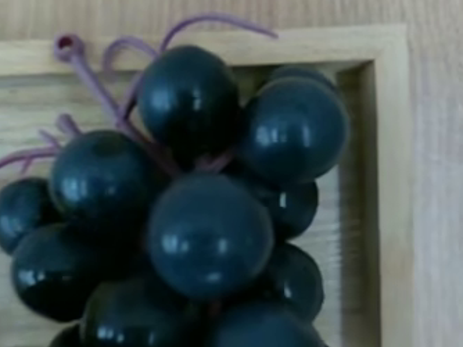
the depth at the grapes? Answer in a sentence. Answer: The depth is 8.0 centimetres.
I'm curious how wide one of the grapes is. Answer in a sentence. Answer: My estimate is 2.0 centimetres.
